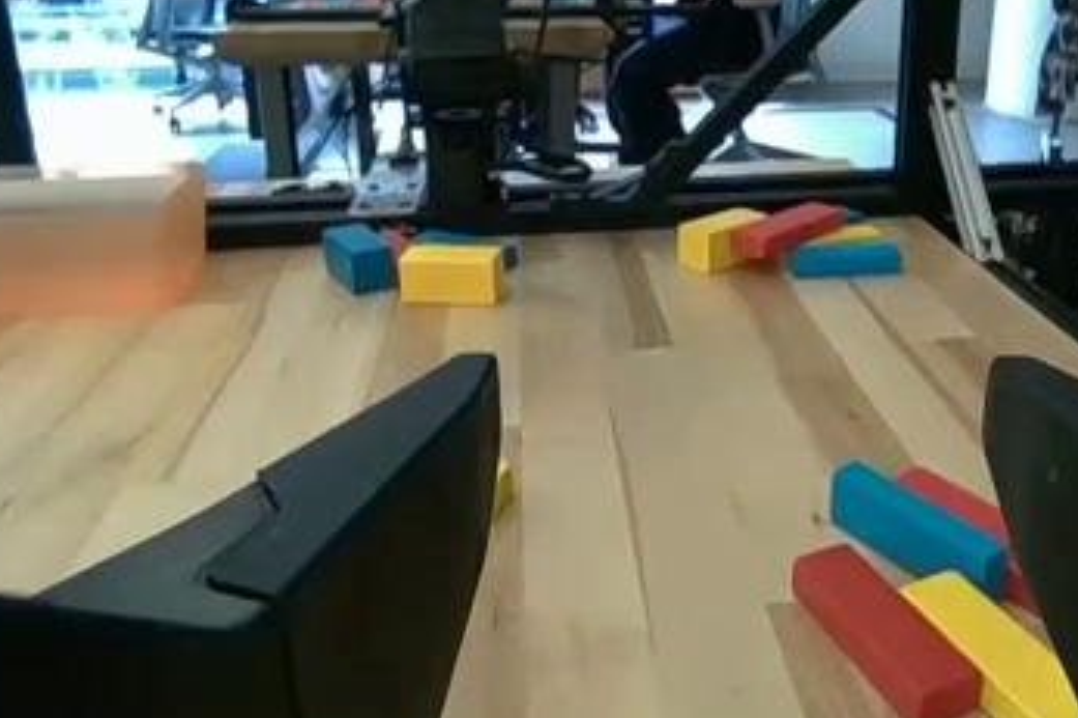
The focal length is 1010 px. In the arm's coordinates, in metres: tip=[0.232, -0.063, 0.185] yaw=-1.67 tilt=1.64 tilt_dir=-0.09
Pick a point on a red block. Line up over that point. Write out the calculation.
Red block: at (886, 638)
Going straight down, the gripper lands: below the image
Offset right in the image ≈ 0.062 m
Offset up in the image ≈ 0.177 m
Image right, in the arm's axes = (cos(yaw), sin(yaw)) = (cos(-1.67), sin(-1.67)) = (-0.099, -0.995)
Image up, in the arm's axes = (-sin(yaw), cos(yaw)) = (0.995, -0.099)
Move = offset right × image right + offset up × image up = 0.062 × (-0.099, -0.995) + 0.177 × (0.995, -0.099) = (0.170, -0.079) m
Target = tip + move = (0.232, -0.063) + (0.170, -0.079) = (0.402, -0.142) m
Length of the move = √(0.170² + (-0.079)²) = 0.187 m
Lined up before moving (within 0.02 m)? 0.187 ≥ 0.02, so no
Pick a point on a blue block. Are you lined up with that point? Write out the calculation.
Blue block: at (930, 542)
Going straight down, the gripper lands: below the image
Offset right in the image ≈ 0.087 m
Offset up in the image ≈ 0.225 m
Image right, in the arm's axes = (cos(yaw), sin(yaw)) = (cos(-1.67), sin(-1.67)) = (-0.099, -0.995)
Image up, in the arm's axes = (-sin(yaw), cos(yaw)) = (0.995, -0.099)
Move = offset right × image right + offset up × image up = 0.087 × (-0.099, -0.995) + 0.225 × (0.995, -0.099) = (0.215, -0.109) m
Target = tip + move = (0.232, -0.063) + (0.215, -0.109) = (0.447, -0.172) m
Length of the move = √(0.215² + (-0.109)²) = 0.241 m
Lined up (within 0.02 m)? 0.241 ≥ 0.02, so no
